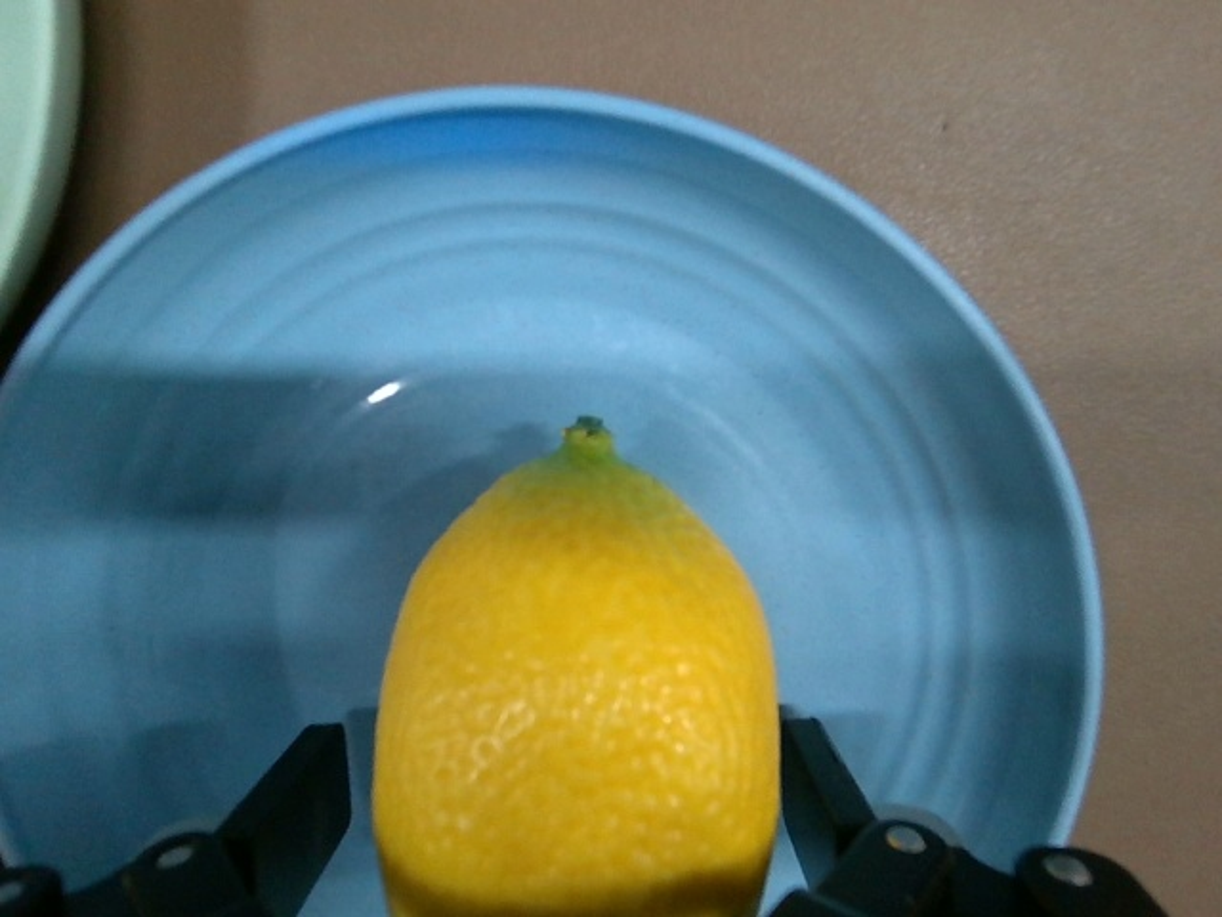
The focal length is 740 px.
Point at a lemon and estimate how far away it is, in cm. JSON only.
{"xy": [575, 755], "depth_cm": 8.8}
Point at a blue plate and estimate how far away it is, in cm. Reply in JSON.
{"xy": [358, 319], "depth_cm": 13.2}
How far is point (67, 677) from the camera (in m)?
0.136
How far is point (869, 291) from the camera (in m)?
0.119
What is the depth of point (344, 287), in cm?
13.0
